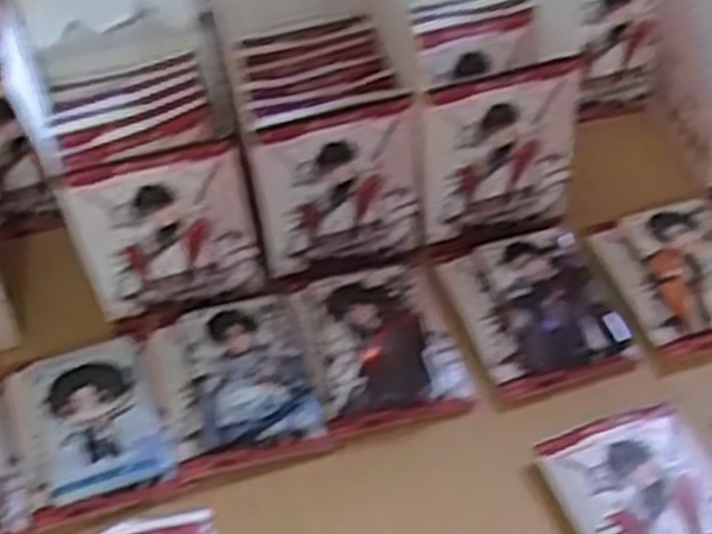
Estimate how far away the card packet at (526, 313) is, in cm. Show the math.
Edge pixels: (501, 239), (576, 385)
True size ≈ 8.5 cm
Apparent size = √((576 - 501)² + (385 - 239)²) = 164 px
Focal length ≈ 1040 px
Distance = focal length × true size / apparent size = 1040 × 8.5 / 164 = 53.9 cm
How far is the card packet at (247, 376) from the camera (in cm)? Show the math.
Edge pixels: (210, 307), (255, 463)
True size ≈ 7.9 cm
Apparent size = √((255 - 210)² + (463 - 307)²) = 162 px
Distance = focal length × true size / apparent size = 1040 × 7.9 / 162 = 50.7 cm
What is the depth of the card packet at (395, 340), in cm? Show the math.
Edge pixels: (361, 270), (408, 421)
True size ≈ 7.9 cm
Apparent size = √((408 - 361)² + (421 - 270)²) = 158 px
Distance = focal length × true size / apparent size = 1040 × 7.9 / 158 = 52.0 cm
